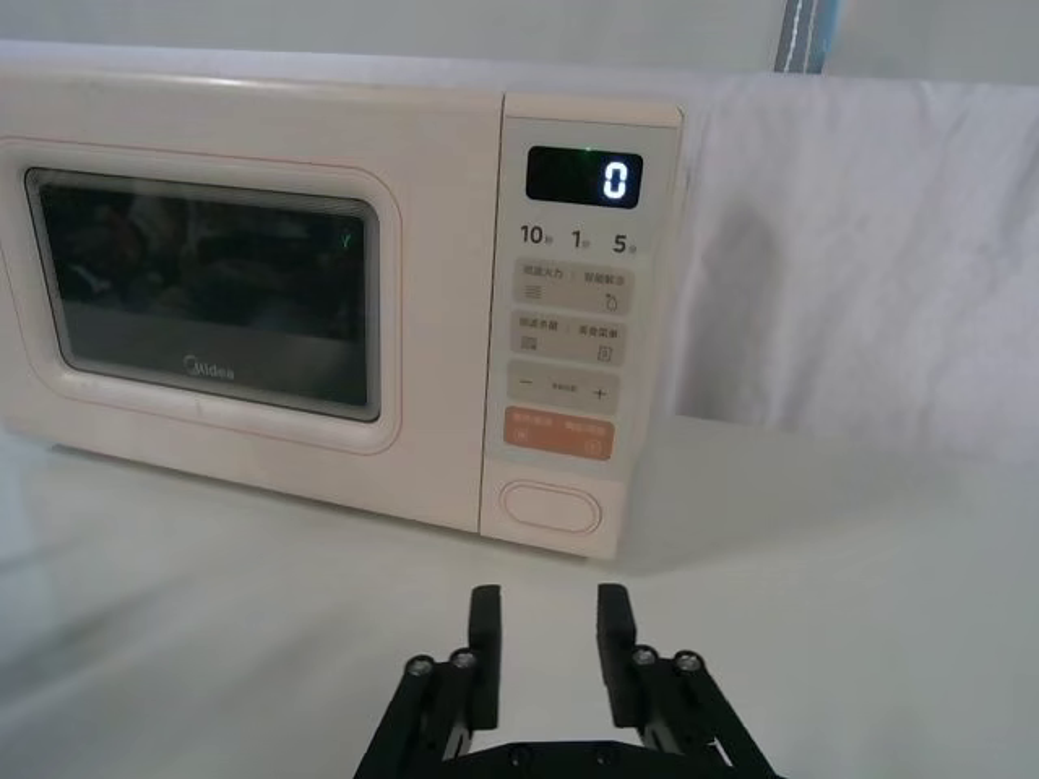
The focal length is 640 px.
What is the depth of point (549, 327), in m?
0.322
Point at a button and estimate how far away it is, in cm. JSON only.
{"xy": [552, 505], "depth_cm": 35.9}
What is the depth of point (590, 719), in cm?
28.3
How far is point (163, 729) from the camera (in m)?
0.261
